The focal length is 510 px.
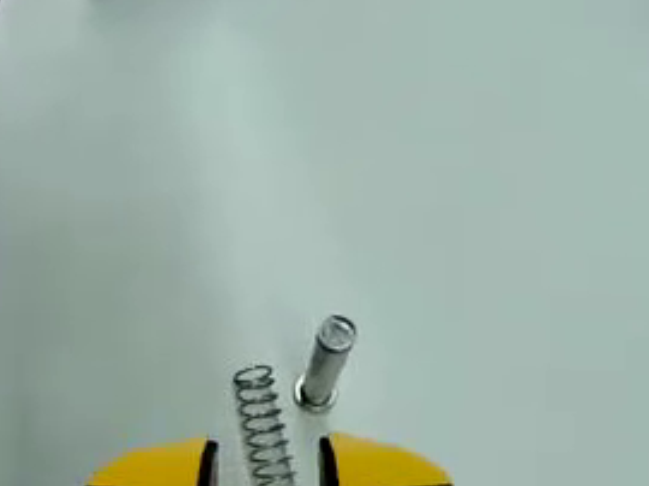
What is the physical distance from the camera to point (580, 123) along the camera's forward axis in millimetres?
325

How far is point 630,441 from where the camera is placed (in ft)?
0.634

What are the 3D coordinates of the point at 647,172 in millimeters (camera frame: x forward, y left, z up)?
(306, -232, 45)

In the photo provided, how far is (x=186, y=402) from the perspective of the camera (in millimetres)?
185

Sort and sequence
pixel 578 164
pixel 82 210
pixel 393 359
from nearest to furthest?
1. pixel 393 359
2. pixel 82 210
3. pixel 578 164

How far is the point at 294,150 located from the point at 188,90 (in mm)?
82

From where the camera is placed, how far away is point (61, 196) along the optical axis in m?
0.234

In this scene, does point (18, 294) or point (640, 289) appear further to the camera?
point (640, 289)

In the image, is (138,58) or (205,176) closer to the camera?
(205,176)

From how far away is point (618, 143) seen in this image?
32.0 centimetres

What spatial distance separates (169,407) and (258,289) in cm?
6.5

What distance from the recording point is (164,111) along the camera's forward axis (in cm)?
28.0

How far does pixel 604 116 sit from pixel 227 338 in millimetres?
316

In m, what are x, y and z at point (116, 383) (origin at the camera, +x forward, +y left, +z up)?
(0.184, 0.081, -0.057)

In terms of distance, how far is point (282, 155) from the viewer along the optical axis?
0.269 m

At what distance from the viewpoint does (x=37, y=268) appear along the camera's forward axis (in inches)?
8.20

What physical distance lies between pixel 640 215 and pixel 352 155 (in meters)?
0.191

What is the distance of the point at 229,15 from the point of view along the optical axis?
352mm

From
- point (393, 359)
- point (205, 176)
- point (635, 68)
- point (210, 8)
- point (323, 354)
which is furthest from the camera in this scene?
point (635, 68)

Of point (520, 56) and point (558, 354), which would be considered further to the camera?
point (520, 56)

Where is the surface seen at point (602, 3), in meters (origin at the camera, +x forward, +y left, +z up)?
(0.482, -0.334, 0.268)

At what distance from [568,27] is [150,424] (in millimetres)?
477
